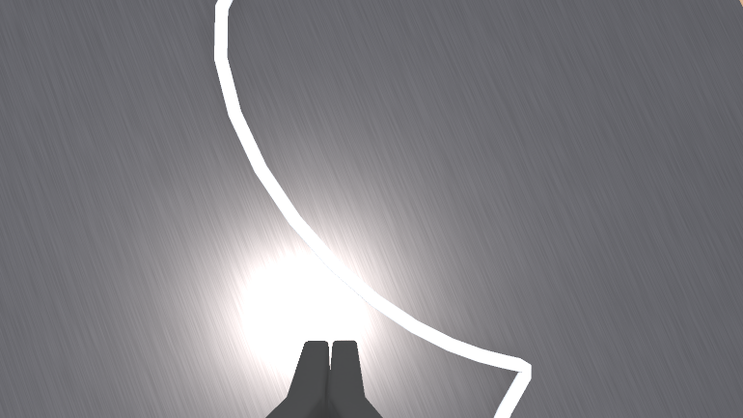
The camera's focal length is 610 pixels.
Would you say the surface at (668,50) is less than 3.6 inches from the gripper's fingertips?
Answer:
no
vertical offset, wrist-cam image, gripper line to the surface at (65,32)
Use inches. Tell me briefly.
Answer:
Just 2.8 inches up.
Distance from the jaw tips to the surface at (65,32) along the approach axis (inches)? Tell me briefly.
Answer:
3.9 inches in the pointing direction.
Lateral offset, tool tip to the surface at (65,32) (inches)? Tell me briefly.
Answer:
It comes to 3.9 inches to the left.
